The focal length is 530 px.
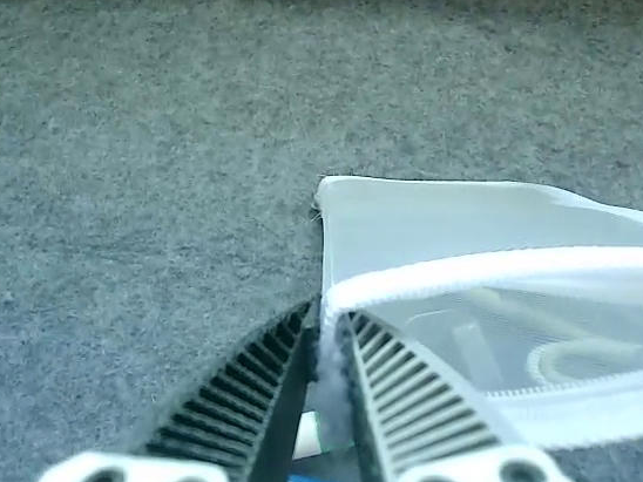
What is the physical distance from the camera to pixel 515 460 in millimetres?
75

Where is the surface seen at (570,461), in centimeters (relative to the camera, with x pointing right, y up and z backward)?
(12.3, -10.9, -26.1)

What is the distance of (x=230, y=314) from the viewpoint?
293 millimetres

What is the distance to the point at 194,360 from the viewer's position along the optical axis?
0.935ft

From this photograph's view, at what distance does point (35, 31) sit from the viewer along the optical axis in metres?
0.368

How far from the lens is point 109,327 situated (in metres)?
0.293

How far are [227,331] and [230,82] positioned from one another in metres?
0.164

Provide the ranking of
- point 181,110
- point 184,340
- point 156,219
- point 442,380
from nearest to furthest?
point 442,380, point 184,340, point 156,219, point 181,110

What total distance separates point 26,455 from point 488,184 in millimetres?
288

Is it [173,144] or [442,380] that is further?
[173,144]

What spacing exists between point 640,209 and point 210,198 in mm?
254

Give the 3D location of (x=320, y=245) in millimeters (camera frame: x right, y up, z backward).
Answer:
(0, -3, -305)

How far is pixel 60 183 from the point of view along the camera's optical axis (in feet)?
1.068

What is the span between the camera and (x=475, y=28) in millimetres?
358

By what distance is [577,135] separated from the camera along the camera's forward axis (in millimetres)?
326

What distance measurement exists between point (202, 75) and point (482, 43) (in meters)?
0.189

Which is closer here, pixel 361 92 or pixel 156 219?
pixel 156 219

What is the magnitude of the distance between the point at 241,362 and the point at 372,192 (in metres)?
0.221

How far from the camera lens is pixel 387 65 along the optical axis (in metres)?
0.349

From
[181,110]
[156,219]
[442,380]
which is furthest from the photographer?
[181,110]

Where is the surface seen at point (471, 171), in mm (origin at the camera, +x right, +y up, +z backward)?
(91, 42, -319)

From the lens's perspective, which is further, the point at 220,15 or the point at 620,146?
the point at 220,15

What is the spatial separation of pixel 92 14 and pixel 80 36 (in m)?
0.020
